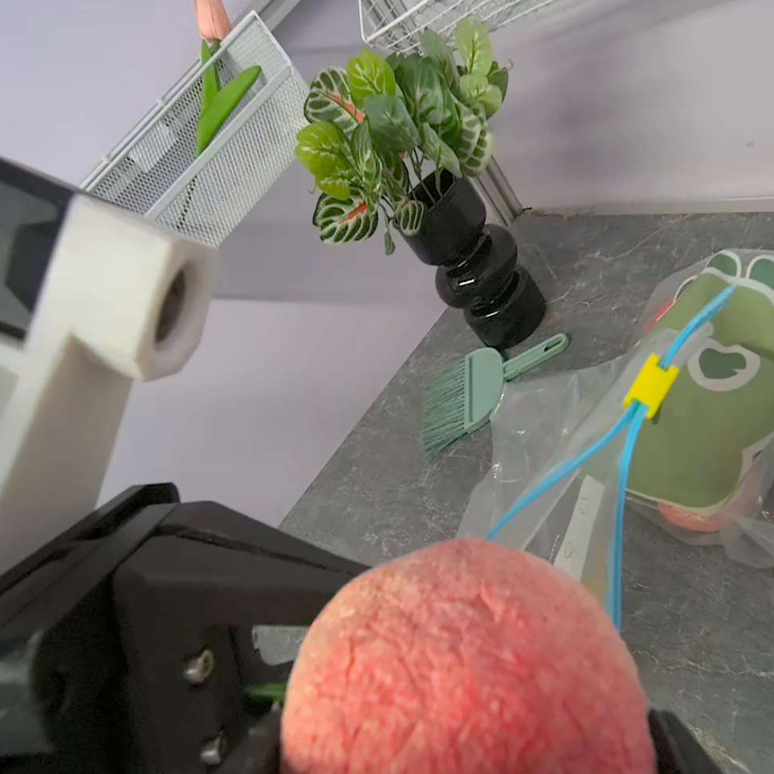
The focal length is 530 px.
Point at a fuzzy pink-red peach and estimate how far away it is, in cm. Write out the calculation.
Position in the image: (467, 707)
Opposite edges: (282, 736), (651, 736)
Size in the image = 651 - 282 = 369 px
Actual size ~ 5.5 cm
Distance from the camera = focal length * actual size / size in the image = 530 * 5.5 / 369 = 7.9 cm
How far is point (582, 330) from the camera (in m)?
0.576
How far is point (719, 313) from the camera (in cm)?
35.4
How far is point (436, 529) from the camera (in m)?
0.541
